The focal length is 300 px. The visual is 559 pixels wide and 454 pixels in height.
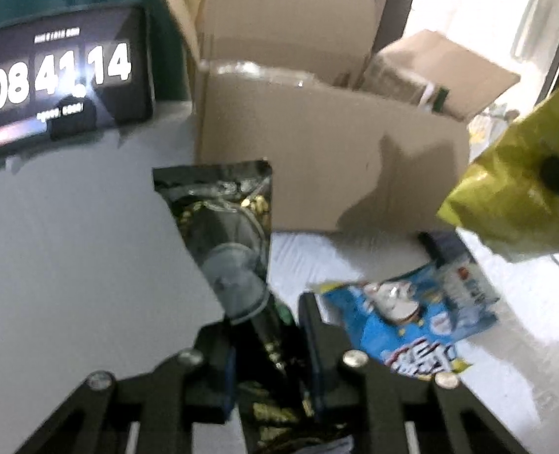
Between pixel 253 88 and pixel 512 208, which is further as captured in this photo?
pixel 253 88

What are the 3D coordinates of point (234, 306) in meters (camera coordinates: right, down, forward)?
(-0.013, 0.023, 0.084)

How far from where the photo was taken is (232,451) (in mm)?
138

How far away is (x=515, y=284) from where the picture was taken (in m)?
0.288

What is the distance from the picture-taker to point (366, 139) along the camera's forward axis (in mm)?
223

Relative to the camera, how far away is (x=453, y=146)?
0.837 ft

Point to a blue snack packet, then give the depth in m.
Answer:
(415, 312), 0.204 m

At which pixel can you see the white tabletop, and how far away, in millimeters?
(51, 263), 191 millimeters

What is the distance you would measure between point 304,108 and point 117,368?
8.41 inches

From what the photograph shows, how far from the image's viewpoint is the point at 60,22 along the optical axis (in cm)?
23.3

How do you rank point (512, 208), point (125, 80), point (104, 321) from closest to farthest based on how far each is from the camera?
point (512, 208) < point (104, 321) < point (125, 80)

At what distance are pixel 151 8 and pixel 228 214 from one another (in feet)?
1.293

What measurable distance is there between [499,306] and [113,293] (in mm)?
370

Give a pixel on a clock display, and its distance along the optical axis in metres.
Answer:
(63, 81), 0.263 metres

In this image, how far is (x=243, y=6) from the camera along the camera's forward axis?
33.5 centimetres

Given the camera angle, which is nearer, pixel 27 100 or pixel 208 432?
pixel 208 432

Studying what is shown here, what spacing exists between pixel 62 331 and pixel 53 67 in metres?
0.304

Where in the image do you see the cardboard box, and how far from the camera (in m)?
(322, 169), 0.219 m

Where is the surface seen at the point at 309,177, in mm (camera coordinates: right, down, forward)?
(22, -36, 219)

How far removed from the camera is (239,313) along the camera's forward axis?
0.277 ft

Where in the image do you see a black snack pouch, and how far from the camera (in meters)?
(233, 243), 0.078 meters

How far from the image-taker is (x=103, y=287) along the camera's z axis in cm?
19.2
